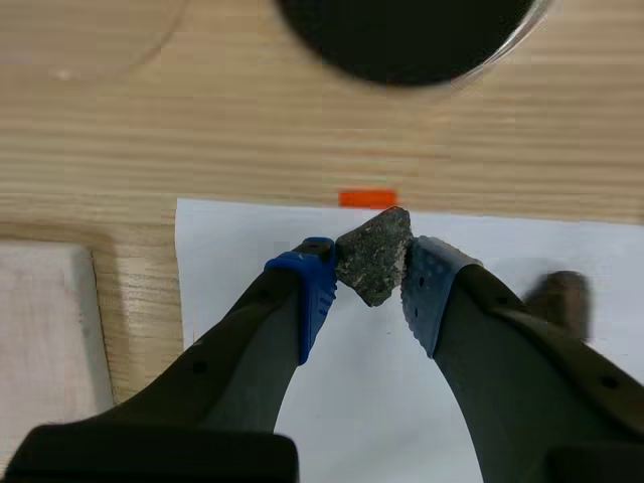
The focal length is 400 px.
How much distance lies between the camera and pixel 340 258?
0.140 meters

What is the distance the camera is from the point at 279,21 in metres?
0.124

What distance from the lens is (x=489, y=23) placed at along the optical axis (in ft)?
0.378

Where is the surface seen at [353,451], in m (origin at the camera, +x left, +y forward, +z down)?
(-0.012, 0.166, 0.086)

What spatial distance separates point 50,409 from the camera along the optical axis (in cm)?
15.3

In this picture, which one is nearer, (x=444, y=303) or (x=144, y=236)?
(x=444, y=303)

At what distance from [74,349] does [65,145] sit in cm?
7.5

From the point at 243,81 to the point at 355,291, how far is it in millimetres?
81

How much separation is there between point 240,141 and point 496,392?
108 mm

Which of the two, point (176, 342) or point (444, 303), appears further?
point (176, 342)

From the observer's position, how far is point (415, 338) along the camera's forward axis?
5.90 inches

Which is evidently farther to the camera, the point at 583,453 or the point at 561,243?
the point at 561,243

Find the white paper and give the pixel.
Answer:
[331,404]

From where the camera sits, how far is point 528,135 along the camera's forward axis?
12.8 cm

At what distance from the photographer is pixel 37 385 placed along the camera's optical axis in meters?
0.151

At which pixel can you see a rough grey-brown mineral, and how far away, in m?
[373,257], 0.134 m

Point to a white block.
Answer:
(45, 331)

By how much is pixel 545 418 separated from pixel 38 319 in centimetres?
16.2

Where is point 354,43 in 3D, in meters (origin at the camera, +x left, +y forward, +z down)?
(-0.009, 0.120, -0.063)

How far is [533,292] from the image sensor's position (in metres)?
0.139
